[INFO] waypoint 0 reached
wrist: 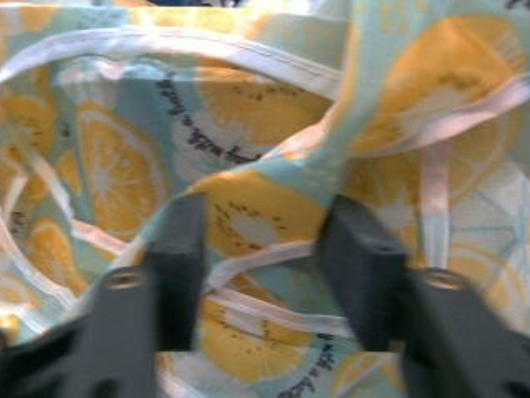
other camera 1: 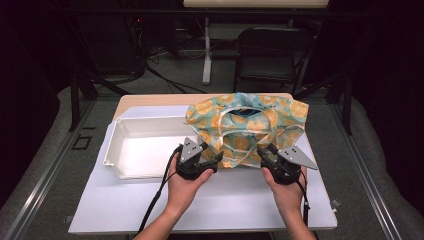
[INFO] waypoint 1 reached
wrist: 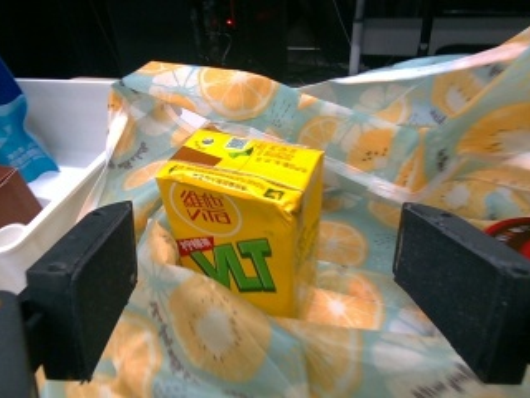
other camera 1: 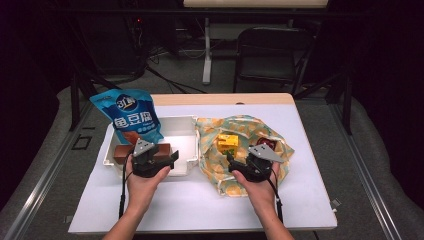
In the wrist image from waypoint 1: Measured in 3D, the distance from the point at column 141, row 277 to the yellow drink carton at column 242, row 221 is 5.2 centimeters.
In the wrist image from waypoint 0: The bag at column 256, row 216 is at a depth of 9.0 centimeters.
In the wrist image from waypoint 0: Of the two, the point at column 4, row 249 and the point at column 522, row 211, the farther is the point at column 4, row 249.
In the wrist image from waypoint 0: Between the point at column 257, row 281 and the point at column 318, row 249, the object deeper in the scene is the point at column 257, row 281.
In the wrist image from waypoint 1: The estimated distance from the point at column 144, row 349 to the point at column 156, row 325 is 1.3 centimeters.
